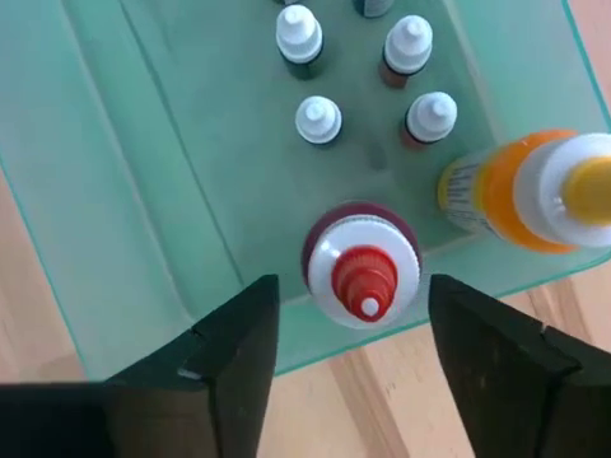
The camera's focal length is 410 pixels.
The photo places point (421, 339) at a depth of 197 millimetres.
distance from point (209, 135) to point (199, 148) is roughly 8 millimetres
The distance from point (421, 339) to point (80, 233) is 176 millimetres.
In this image, the depth of point (199, 148) is roughly 201 millimetres.
The z-distance from the camera to point (80, 233) is 211 millimetres.
